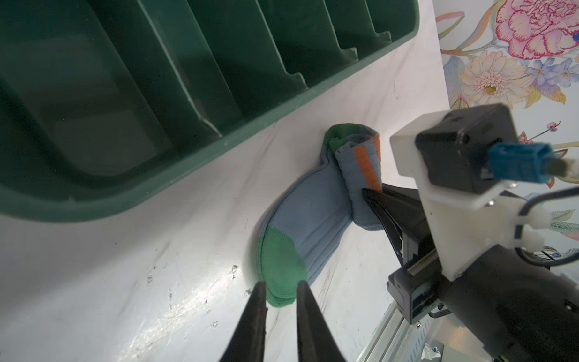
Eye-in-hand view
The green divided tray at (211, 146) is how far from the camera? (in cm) 8.0 cm.
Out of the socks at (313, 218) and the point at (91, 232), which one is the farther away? The socks at (313, 218).
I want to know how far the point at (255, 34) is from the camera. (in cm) 12.0 cm.
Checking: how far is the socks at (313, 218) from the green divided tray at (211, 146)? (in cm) 15.9 cm.
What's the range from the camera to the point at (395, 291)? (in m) 0.164 m.
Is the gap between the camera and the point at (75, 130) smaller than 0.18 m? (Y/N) Y.
